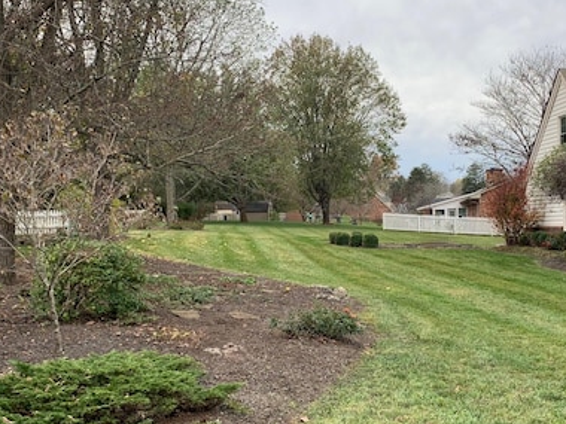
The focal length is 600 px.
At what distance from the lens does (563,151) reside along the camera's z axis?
15.8 meters

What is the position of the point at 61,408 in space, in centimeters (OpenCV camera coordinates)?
(-128, 114, 352)

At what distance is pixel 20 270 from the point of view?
1011cm

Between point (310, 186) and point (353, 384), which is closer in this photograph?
point (353, 384)

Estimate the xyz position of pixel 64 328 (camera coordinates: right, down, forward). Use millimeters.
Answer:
(-2288, 1235, 6469)

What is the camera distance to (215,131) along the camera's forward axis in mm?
12307

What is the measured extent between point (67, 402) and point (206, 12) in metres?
13.3

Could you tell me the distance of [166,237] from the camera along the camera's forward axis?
67.9 ft

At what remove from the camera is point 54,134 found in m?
6.35

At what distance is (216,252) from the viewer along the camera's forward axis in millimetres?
17532

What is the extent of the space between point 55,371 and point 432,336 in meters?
4.88

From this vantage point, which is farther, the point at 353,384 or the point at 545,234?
the point at 545,234

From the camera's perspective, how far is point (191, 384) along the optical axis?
13.5ft

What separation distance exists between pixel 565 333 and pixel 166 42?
817 cm

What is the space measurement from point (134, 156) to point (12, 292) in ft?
11.9

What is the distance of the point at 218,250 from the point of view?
1794cm

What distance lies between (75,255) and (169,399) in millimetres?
2934

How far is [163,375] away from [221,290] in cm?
567

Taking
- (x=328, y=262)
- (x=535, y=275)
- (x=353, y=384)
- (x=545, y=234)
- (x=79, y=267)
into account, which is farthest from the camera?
(x=545, y=234)

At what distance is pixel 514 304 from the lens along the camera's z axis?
10.2 meters

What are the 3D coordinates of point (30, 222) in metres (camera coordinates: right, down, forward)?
(-2.23, 0.10, 5.55)

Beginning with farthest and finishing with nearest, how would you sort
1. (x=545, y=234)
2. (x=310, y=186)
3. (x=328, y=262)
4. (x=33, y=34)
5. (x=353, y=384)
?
(x=310, y=186) → (x=545, y=234) → (x=328, y=262) → (x=33, y=34) → (x=353, y=384)

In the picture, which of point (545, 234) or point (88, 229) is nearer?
point (88, 229)
